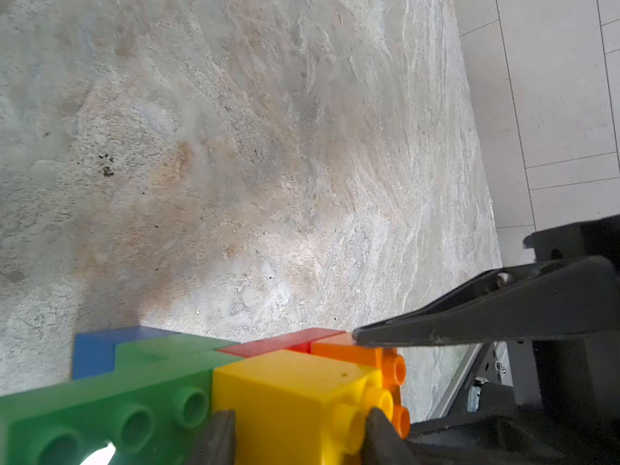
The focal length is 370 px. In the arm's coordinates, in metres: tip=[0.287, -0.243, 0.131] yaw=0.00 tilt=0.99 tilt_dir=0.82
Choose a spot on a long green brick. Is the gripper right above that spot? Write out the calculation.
Long green brick: at (91, 432)
Spot straight below the gripper: (298, 421)
Error right in the image ≈ -0.045 m
Error up in the image ≈ 0.005 m, ignoring height (the point only appears below the landing spot because of the viewpoint)
Image right, in the arm's axes = (cos(yaw), sin(yaw)) = (cos(0.00), sin(0.00)) = (1.000, 0.000)
Image up, in the arm's axes = (-sin(yaw), cos(yaw)) = (0.000, 1.000)
Move = error right * image right + error up * image up = -0.045 * (1.000, 0.000) + 0.005 * (0.000, 1.000) = (-0.045, 0.005) m
Target = tip + move = (0.287, -0.243) + (-0.045, 0.005) = (0.242, -0.238) m
Length of the move = sqrt((-0.045)^2 + 0.005^2) = 0.045 m
Lined up (within 0.02 m)? 0.045 >= 0.02, so no
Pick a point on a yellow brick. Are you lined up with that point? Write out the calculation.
Yellow brick: at (288, 398)
Spot straight below the gripper: (298, 421)
Error right in the image ≈ -0.014 m
Error up in the image ≈ 0.009 m
Image right, in the arm's axes = (cos(yaw), sin(yaw)) = (cos(0.00), sin(0.00)) = (1.000, 0.000)
Image up, in the arm's axes = (-sin(yaw), cos(yaw)) = (0.000, 1.000)
Move = error right * image right + error up * image up = -0.014 * (1.000, 0.000) + 0.009 * (0.000, 1.000) = (-0.014, 0.009) m
Target = tip + move = (0.287, -0.243) + (-0.014, 0.009) = (0.273, -0.234) m
Length of the move = sqrt((-0.014)^2 + 0.009^2) = 0.017 m
Lined up (within 0.02 m)? 0.017 < 0.02, so yes
